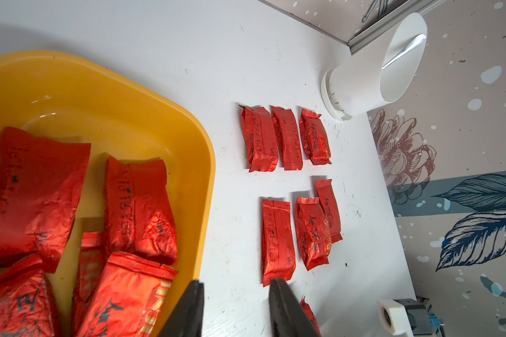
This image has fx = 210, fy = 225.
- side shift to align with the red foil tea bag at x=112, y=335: Left 90 mm.
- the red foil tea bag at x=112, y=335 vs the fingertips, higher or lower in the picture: Lower.
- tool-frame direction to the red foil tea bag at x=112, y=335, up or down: Down.
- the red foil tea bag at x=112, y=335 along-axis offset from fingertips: 22 mm.
